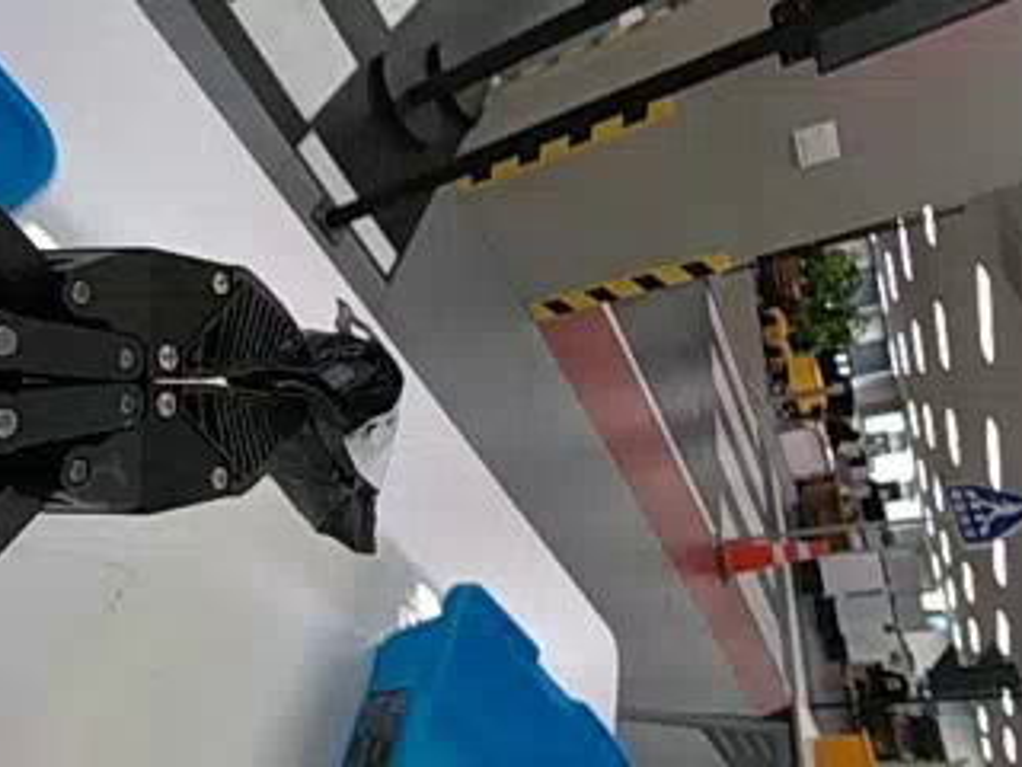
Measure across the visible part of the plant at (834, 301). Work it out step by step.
Physical size ≈ 69.6 cm
Endpoints: (801, 300), (855, 303)
Size in the image = √((855 − 801)² + (303 − 300)²) = 54 px
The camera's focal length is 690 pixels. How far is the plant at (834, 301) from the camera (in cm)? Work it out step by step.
Depth = focal length × physical size ÷ size in the image = 690 × 69.6 ÷ 54 = 889.3 cm
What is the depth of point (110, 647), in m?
0.306
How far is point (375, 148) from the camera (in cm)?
204.4
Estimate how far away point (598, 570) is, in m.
2.940
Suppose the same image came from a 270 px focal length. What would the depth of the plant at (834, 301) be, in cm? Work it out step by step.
Depth = focal length × physical size ÷ size in the image = 270 × 69.6 ÷ 54 = 348.0 cm
